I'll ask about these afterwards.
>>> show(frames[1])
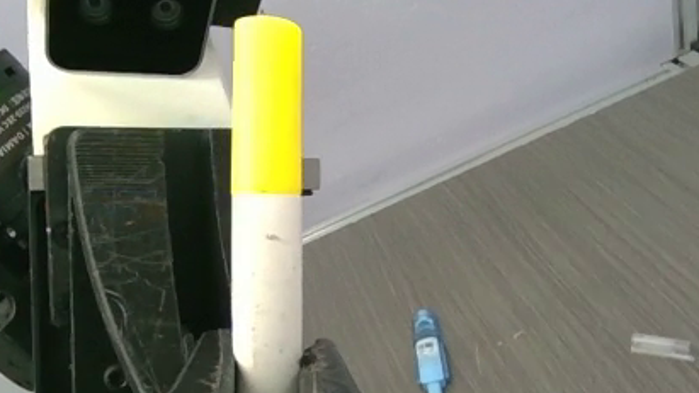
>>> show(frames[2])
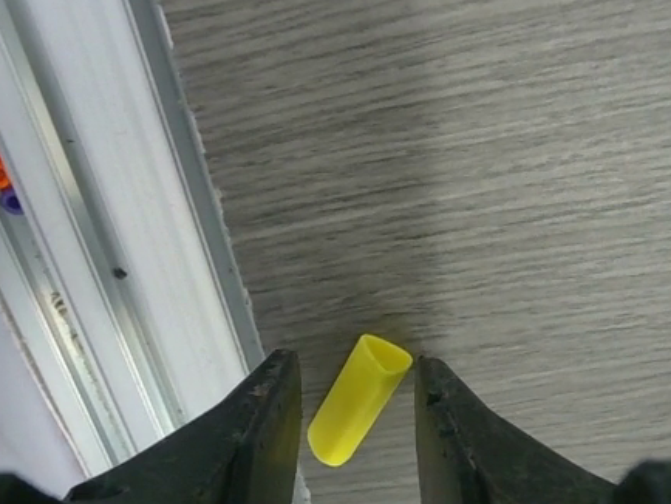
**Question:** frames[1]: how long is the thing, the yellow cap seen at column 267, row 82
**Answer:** It's 30 mm long.

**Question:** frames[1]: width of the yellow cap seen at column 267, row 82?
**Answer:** Maybe 12 mm.

